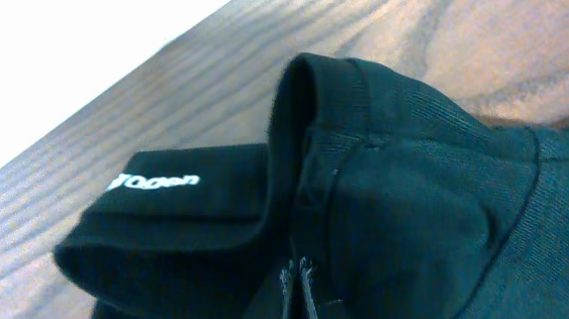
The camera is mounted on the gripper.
**Would the black cloth at pixel (439, 217) be on the right or left hand side of a person facing the camera head-on?**
Left

**Which way should the camera turn, right or left, for the black cloth at pixel (439, 217) to still be visible after whatever is at the centre of the current view has left the frame?**
Right

